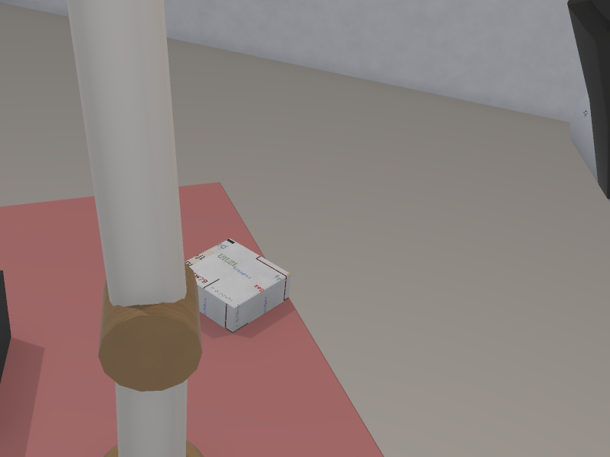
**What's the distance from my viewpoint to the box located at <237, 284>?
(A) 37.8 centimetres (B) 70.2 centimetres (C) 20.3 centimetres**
(B)

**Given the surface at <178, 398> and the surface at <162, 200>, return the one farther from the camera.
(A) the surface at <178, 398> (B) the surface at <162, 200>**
(A)

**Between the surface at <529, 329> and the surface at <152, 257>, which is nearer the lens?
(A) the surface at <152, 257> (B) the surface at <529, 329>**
(A)

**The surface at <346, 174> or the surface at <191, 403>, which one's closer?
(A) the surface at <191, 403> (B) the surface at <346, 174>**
(A)

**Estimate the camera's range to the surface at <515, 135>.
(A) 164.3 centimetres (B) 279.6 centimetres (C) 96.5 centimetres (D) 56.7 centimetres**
(B)

